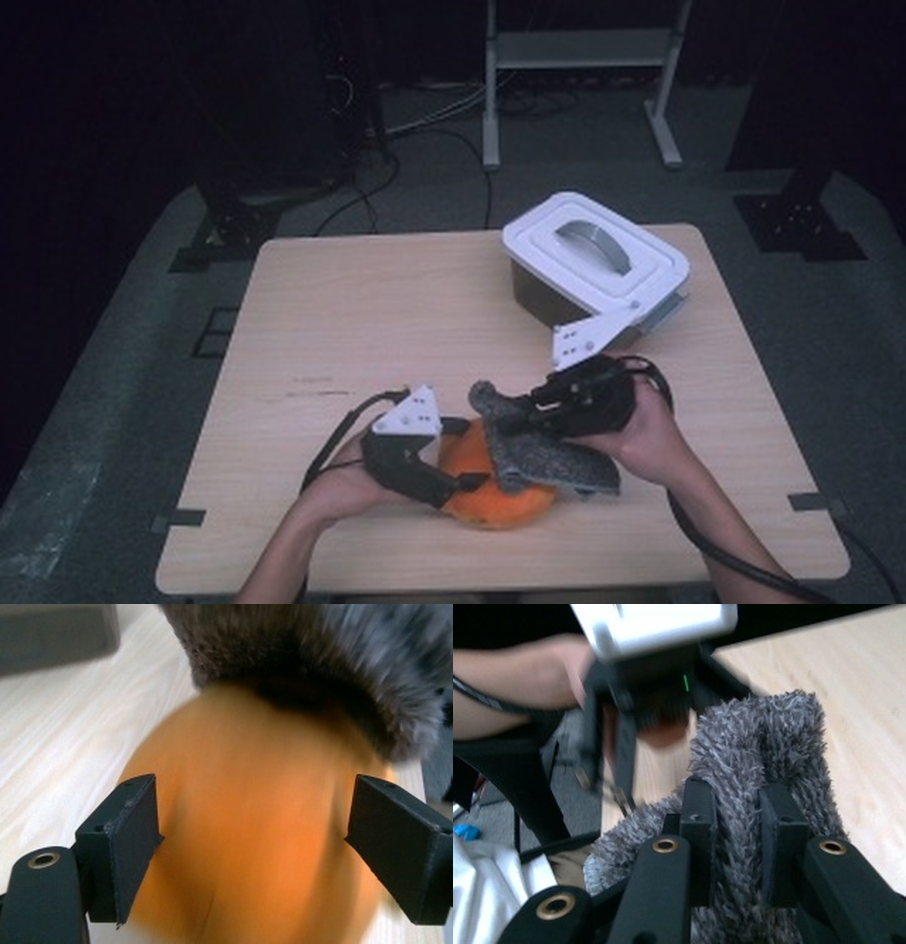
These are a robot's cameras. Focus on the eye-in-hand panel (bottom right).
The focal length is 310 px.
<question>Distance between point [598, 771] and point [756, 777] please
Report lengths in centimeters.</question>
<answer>10.9 centimeters</answer>
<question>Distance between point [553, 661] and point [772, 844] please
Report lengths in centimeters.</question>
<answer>28.9 centimeters</answer>
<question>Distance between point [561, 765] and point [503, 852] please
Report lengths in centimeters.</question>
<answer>109.6 centimeters</answer>
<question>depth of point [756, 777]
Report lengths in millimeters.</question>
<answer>88 millimeters</answer>
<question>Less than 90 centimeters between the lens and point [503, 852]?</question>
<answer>yes</answer>
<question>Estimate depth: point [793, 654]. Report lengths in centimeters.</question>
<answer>44.3 centimeters</answer>
